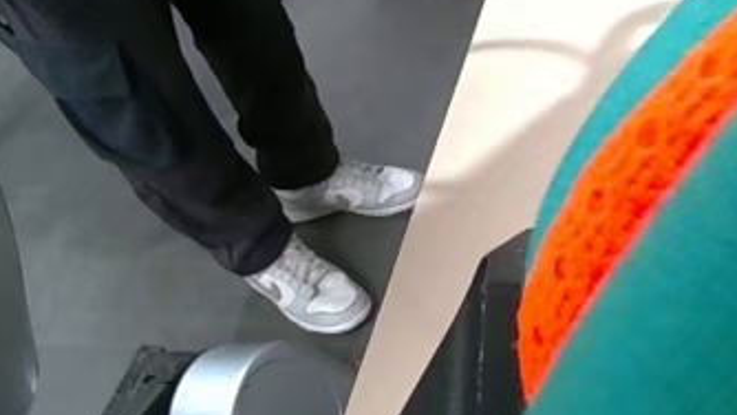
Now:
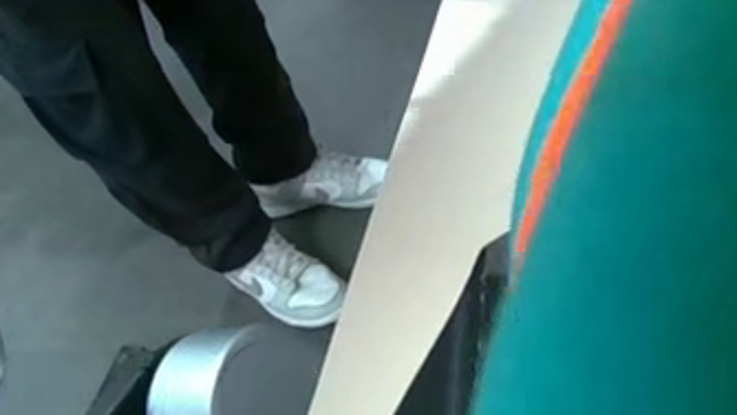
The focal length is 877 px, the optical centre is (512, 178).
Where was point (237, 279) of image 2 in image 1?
[256, 282]
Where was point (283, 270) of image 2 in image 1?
[302, 275]
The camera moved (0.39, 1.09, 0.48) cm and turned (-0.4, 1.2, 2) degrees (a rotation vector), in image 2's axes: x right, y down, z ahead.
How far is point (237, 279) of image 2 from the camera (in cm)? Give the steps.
Match in image 1: (256, 282)
Lens distortion: small
Without the rotation = (256, 282) rotated by (0.4, -1.2, -2) degrees = (240, 286)
Parallax in y = 286 - 279 = 7 px, too small to triangulate
Depth by eye ≈ 113.2 cm
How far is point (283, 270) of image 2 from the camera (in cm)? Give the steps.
Match in image 1: (302, 275)
Lens distortion: small
Without the rotation = (302, 275) rotated by (0.4, -1.2, -2) degrees = (286, 277)
Parallax in y = 277 - 270 = 7 px, too small to triangulate
Depth by eye ≈ 114.1 cm
